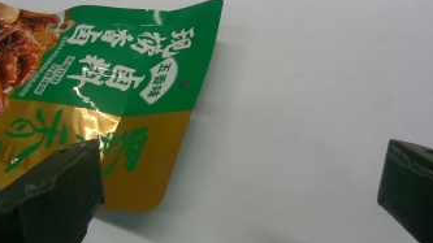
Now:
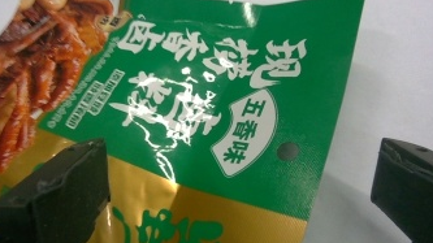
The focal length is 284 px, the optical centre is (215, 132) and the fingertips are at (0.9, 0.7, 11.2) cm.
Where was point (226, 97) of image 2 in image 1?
[147, 65]
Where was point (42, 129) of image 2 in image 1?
[14, 98]
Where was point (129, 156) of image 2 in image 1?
[85, 104]
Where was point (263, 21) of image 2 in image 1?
[168, 20]
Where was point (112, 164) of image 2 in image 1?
[73, 111]
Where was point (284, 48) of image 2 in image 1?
[181, 34]
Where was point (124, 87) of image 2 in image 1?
[76, 65]
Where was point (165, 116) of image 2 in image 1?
[107, 80]
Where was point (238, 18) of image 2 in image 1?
[152, 20]
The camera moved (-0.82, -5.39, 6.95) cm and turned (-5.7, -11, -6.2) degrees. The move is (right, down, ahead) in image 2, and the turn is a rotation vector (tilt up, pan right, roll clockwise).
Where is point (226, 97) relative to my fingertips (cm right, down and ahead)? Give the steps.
In image 1: (147, 65)
Lens distortion: small
With the camera's turn undone = (147, 65) rotated by (5.7, 11, 6.2) degrees = (211, 32)
Parallax in y = 32 - 97 = -65 px
Pixels from centre = 32 - 132 = -100 px
Depth = (focal length * move down - pixels from centre * move ahead) / parallax = (284 * (-5.39) - (-100) * 6.95) / (-65) = (-1530.76 - (-695)) / (-65) = -835.76 / (-65) = 12.9 cm
Right of the camera = (x - centre x) * depth / focal length = (226 - 215) * 12.9 / 284 = 0.5 cm
Down from the camera = (y - centre y) * depth / focal length = (97 - 132) * 12.9 / 284 = -1.6 cm
Offset = (right, down, depth) - fingertips = (0.5, -1.6, 12.9) - (0.9, 0.7, 11.2) = (-0.4, -2.3, 1.7) cm
Between the fingers? no
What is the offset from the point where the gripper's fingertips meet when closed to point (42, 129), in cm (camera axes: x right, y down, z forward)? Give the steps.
In image 1: (14, 98)
Lens distortion: small
With the camera's turn undone = (14, 98) rotated by (5.7, 11, 6.2) degrees = (90, 57)
Parallax in y = 57 - 129 = -72 px
Pixels from centre = 57 - 132 = -75 px
Depth = (focal length * move down - pixels from centre * move ahead) / parallax = (284 * (-5.39) - (-75) * 6.95) / (-72) = (-1530.76 - (-521.25)) / (-72) = -1009.51 / (-72) = 14.0 cm
Right of the camera = (x - centre x) * depth / focal length = (42 - 215) * 14.0 / 284 = -8.5 cm
Down from the camera = (y - centre y) * depth / focal length = (129 - 132) * 14.0 / 284 = -0.1 cm
Offset = (right, down, depth) - fingertips = (-8.5, -0.1, 14.0) - (0.9, 0.7, 11.2) = (-9.4, -0.8, 2.8) cm
Between the fingers? no
